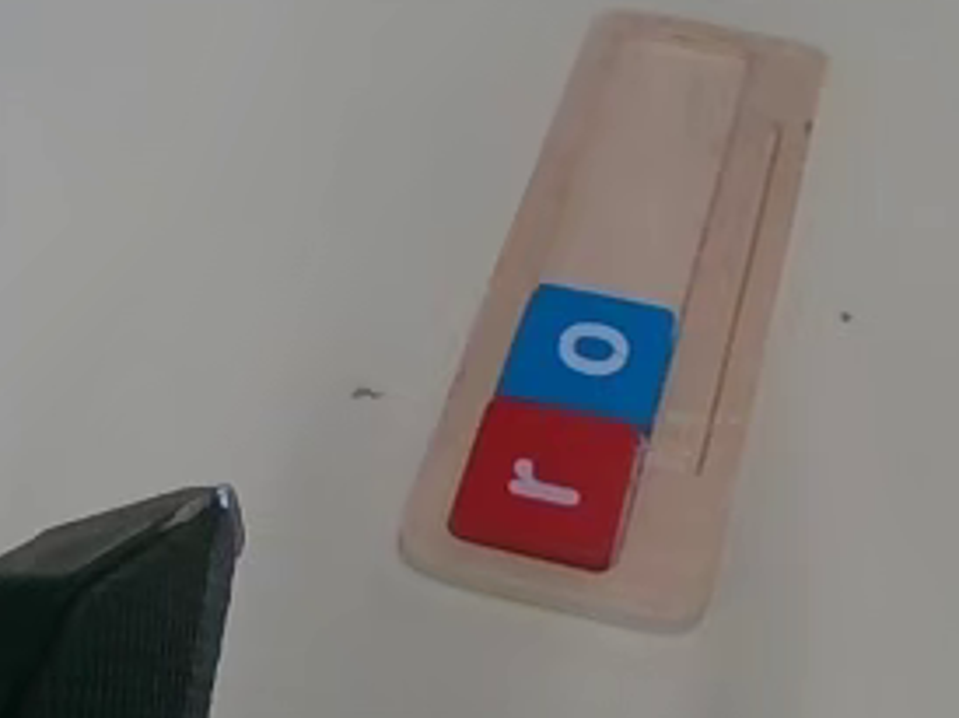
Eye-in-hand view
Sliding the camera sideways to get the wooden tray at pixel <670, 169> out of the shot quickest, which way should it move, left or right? Left
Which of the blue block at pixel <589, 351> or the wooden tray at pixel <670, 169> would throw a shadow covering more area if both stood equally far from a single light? The wooden tray
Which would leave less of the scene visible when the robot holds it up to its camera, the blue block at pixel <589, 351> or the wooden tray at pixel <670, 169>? The wooden tray
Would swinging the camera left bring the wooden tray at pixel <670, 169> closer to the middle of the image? No
